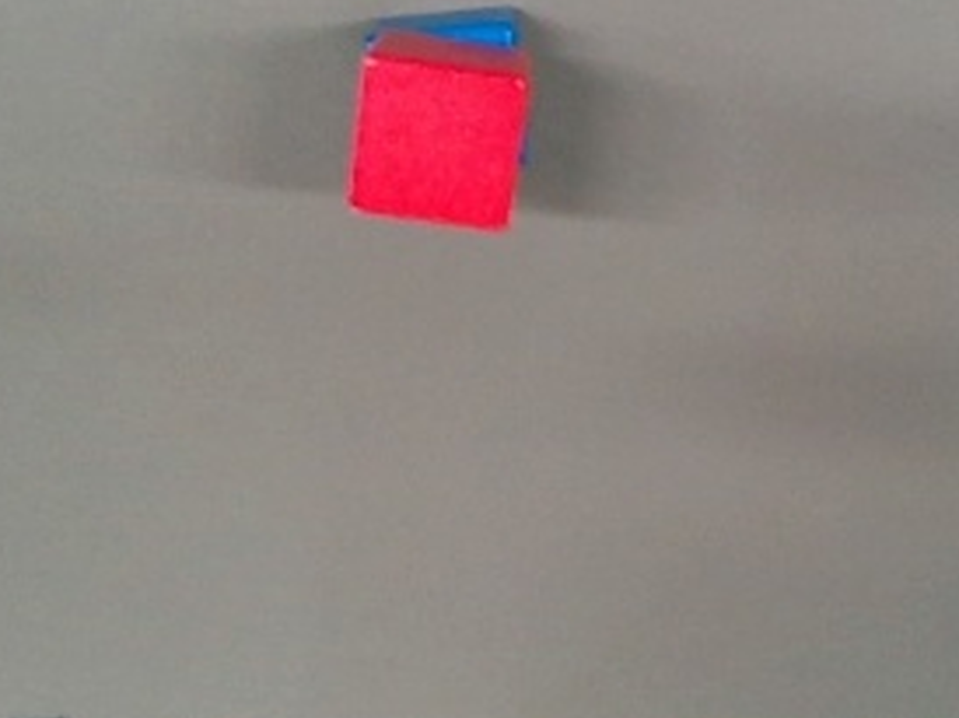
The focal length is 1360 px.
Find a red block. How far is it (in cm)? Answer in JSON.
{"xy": [435, 138], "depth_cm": 40.6}
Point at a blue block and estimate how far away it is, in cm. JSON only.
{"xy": [491, 29], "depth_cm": 45.4}
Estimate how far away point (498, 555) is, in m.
0.554
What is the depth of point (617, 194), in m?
0.510
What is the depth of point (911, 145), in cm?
50.6
